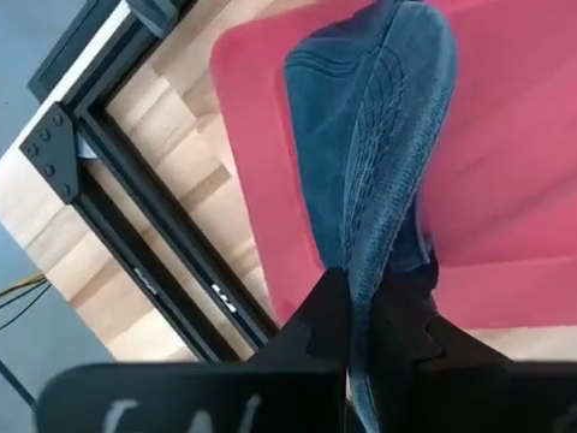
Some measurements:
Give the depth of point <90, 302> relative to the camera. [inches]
15.7 in or so.

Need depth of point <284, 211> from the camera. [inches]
About 9.7 in from the camera.

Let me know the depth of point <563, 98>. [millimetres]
Maybe 220 mm.

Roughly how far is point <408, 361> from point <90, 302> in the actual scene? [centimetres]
That's roughly 40.3 cm.

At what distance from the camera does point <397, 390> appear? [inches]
That's 2.7 in.

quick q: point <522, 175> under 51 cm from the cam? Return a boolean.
true

